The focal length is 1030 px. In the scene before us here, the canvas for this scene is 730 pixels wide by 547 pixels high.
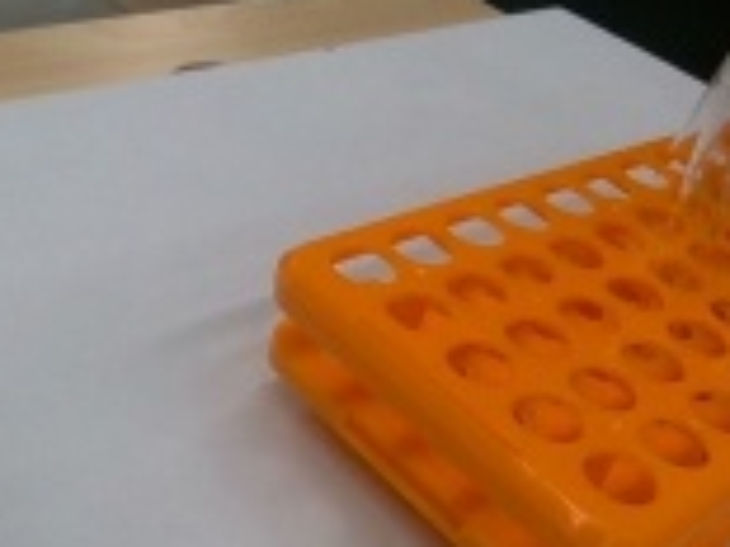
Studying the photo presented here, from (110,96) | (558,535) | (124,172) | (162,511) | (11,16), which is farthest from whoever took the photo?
(11,16)

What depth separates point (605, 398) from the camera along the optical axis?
0.26 meters

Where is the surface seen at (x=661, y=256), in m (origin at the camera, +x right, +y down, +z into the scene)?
(0.091, -0.005, 0.315)

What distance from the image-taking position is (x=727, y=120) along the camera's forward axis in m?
0.29

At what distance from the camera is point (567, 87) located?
1.781 feet

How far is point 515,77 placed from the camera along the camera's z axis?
1.764ft

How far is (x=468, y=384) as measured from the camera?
24.4 centimetres

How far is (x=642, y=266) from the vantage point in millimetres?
308

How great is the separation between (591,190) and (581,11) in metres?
1.13

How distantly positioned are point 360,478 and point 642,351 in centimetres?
8.4

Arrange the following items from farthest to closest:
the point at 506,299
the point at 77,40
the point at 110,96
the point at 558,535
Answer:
the point at 77,40 → the point at 110,96 → the point at 506,299 → the point at 558,535

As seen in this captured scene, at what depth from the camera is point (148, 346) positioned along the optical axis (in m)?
0.31

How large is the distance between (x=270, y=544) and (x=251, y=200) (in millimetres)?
165

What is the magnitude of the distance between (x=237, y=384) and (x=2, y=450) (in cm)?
7.0

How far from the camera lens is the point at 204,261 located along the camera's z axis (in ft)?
1.15

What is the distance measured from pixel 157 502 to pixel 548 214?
0.490 feet

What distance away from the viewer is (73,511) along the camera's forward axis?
24.9 cm

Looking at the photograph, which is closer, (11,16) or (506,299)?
(506,299)

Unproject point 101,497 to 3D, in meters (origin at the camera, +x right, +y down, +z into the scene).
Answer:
(-0.067, 0.057, 0.255)

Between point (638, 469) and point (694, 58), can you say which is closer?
point (638, 469)

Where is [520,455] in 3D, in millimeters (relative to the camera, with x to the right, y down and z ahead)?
(35, 41, 227)

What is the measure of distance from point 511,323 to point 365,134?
0.660 ft

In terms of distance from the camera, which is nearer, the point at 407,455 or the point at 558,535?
the point at 558,535
